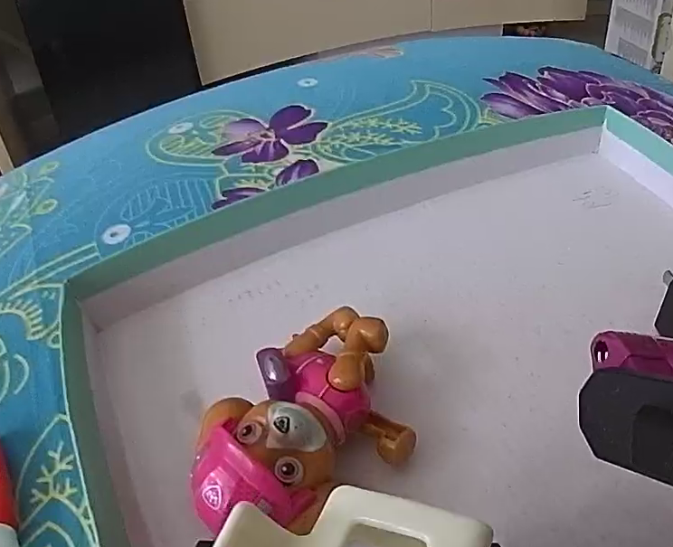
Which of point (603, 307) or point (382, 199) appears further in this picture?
point (382, 199)

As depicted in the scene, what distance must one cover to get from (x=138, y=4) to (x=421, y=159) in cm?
106.1

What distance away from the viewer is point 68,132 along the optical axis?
1.126 meters

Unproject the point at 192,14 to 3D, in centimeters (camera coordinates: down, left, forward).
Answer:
(-60.4, 31.6, 113.6)

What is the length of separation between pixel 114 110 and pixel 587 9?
1668mm

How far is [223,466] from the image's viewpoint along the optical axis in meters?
0.126

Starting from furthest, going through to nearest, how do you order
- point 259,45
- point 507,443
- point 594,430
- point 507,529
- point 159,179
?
point 259,45, point 159,179, point 507,443, point 507,529, point 594,430

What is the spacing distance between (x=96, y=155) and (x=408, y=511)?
31.6 cm

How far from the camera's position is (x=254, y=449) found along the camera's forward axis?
0.443 ft

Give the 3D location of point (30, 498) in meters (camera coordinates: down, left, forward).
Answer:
(0.076, 0.113, 0.168)

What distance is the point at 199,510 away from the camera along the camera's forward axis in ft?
0.430

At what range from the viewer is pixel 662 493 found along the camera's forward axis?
0.144m

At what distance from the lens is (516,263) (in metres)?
0.228

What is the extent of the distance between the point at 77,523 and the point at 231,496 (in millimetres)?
77

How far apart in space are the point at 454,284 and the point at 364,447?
0.083m

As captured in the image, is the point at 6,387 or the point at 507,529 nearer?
the point at 507,529

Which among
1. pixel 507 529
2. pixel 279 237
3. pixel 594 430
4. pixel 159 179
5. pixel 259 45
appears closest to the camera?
pixel 594 430

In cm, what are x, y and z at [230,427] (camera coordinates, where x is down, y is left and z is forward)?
(4.1, 2.9, 14.3)

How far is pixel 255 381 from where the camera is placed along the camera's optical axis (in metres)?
0.193

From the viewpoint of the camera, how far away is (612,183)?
0.898 ft

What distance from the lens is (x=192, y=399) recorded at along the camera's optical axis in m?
0.190

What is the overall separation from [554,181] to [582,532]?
18.9 cm

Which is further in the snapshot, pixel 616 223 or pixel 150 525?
pixel 616 223
